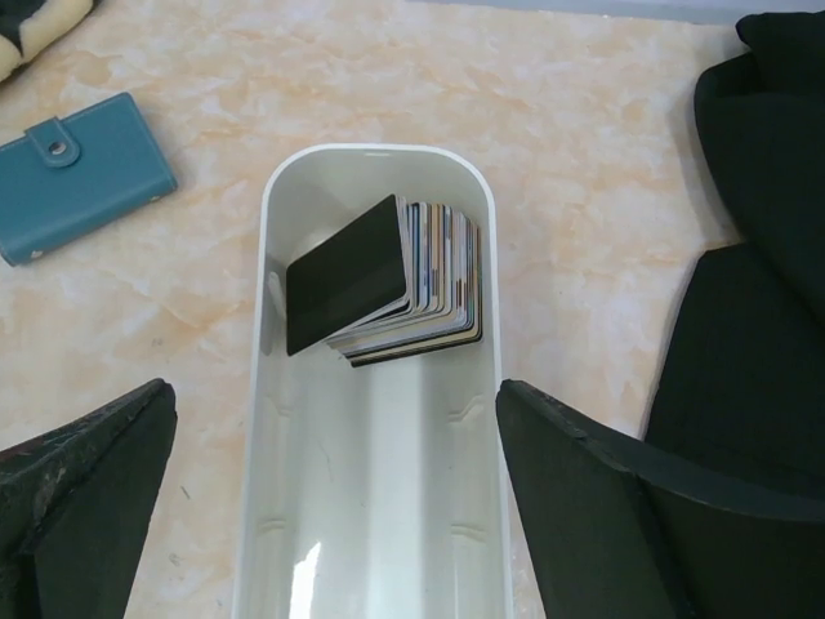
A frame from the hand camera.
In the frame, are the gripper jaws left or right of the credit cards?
Left.
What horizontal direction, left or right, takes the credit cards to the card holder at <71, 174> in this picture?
Left.
